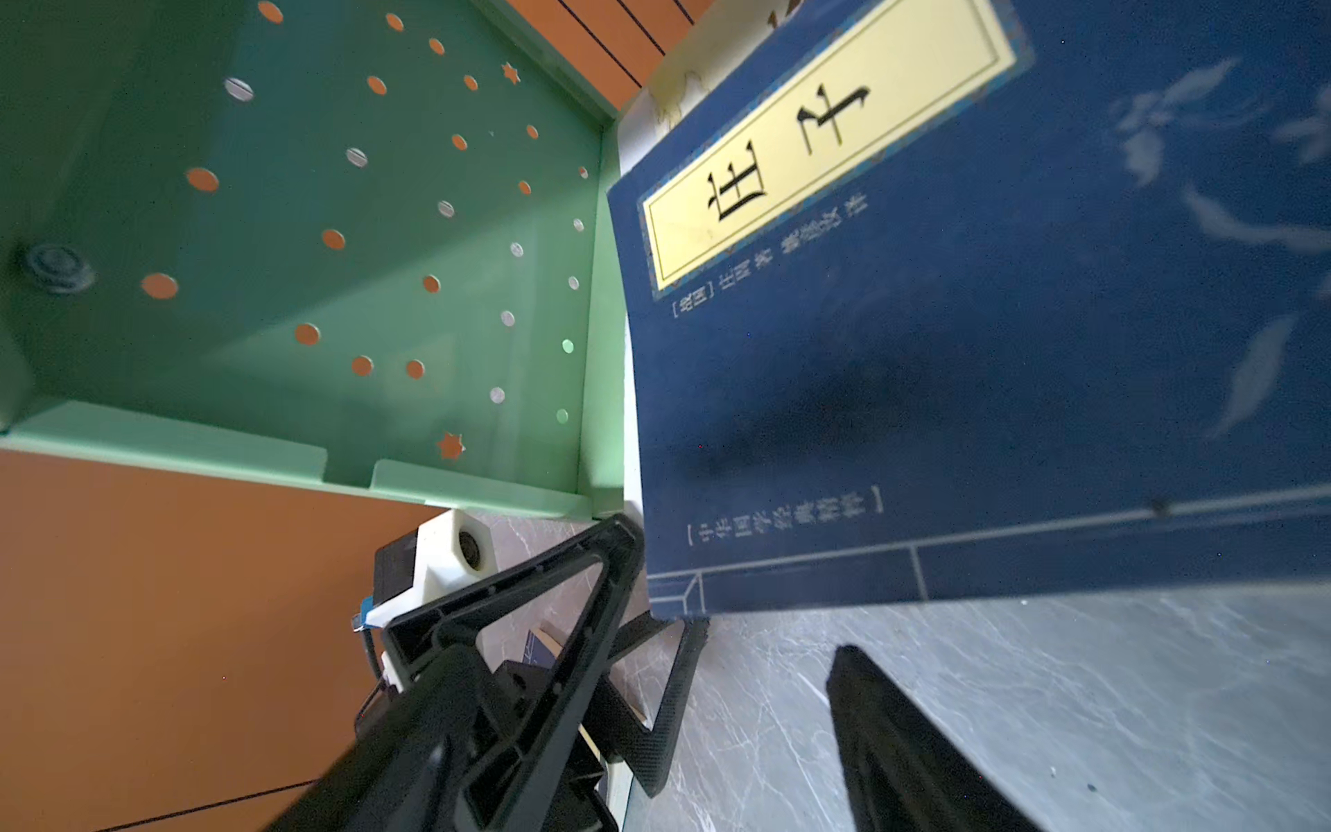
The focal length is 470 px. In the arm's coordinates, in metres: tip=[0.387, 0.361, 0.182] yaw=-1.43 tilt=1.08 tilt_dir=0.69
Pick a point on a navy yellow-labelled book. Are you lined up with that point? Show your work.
Navy yellow-labelled book: at (937, 361)
Spot straight below the gripper: (917, 642)
Gap right in the picture ≈ 0.058 m
Gap up in the picture ≈ 0.053 m
Picture right, in the arm's axes = (cos(yaw), sin(yaw)) = (cos(-1.43), sin(-1.43)) = (0.140, -0.990)
Picture up, in the arm's axes = (-sin(yaw), cos(yaw)) = (0.990, 0.140)
Move = gap right × picture right + gap up × picture up = 0.058 × (0.140, -0.990) + 0.053 × (0.990, 0.140) = (0.061, -0.050) m
Goal = tip + move = (0.387, 0.361) + (0.061, -0.050) = (0.448, 0.311) m
Length of the move = √(0.061² + (-0.050)²) = 0.079 m
Lined up (within 0.02 m)? 0.079 ≥ 0.02, so no
